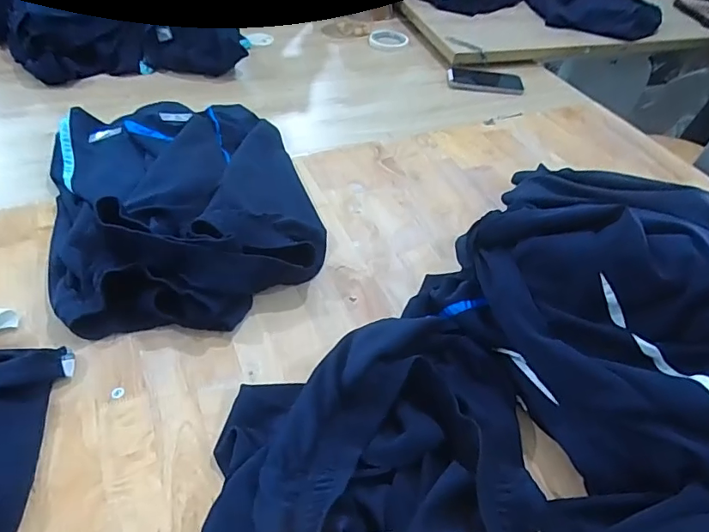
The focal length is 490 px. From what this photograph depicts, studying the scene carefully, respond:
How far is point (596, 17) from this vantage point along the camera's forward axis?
1.134 meters

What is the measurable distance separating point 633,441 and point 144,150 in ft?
2.441

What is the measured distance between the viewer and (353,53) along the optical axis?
114.4 cm

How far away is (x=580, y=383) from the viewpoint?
0.452 metres

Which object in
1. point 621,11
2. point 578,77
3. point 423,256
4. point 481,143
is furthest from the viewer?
point 578,77

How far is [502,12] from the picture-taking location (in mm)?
1225

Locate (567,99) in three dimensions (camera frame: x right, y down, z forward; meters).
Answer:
(0.438, -0.341, 0.996)

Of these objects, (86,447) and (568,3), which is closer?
(86,447)

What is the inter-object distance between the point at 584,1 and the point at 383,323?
3.494 ft

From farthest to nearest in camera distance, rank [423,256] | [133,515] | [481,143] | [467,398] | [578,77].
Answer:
1. [578,77]
2. [481,143]
3. [423,256]
4. [467,398]
5. [133,515]

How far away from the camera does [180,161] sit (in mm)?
712

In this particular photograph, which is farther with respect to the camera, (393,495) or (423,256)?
(423,256)

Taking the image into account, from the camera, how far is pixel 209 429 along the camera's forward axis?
0.483 meters

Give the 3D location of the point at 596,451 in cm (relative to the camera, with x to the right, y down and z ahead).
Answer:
(22.0, 16.9, 44.1)

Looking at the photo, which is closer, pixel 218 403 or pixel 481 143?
pixel 218 403

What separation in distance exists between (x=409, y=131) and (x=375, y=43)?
1.327ft

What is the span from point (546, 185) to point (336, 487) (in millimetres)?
479

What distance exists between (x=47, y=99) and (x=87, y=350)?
634 millimetres

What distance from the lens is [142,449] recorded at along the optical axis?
0.465 meters

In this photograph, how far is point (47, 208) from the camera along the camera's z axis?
0.684 metres

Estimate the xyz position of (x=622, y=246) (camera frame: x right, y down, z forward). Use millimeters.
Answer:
(253, -18, 457)

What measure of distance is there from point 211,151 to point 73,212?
0.691 feet

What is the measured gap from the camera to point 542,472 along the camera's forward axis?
47.6cm
